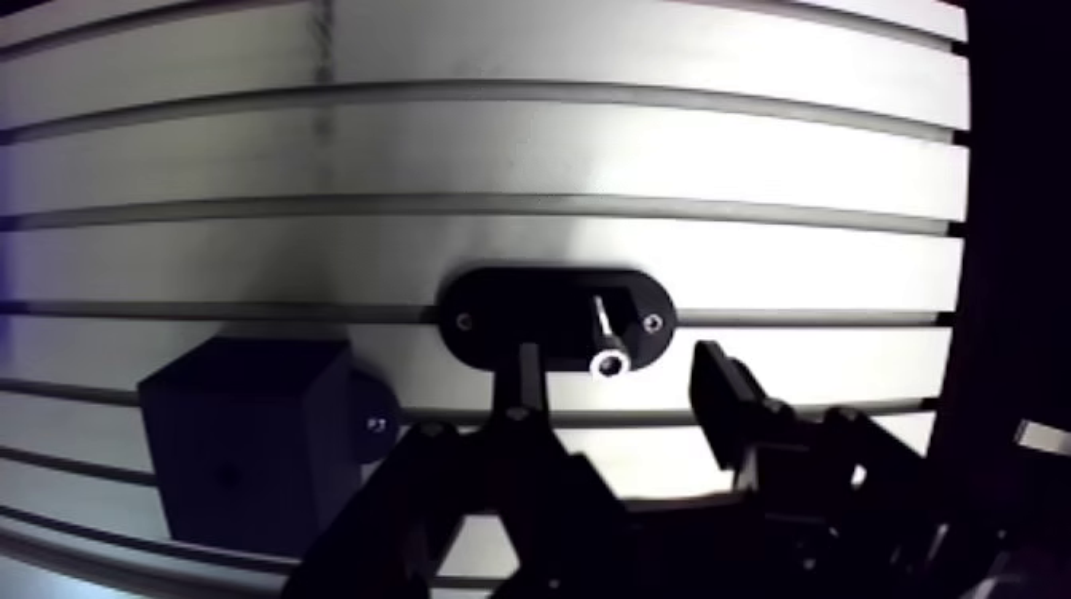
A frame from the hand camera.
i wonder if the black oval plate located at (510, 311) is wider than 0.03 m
yep

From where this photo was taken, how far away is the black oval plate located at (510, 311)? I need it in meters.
0.257

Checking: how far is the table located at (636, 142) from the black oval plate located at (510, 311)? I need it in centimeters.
9.2

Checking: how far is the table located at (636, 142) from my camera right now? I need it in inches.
10.1

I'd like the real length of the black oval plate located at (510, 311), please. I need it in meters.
0.106

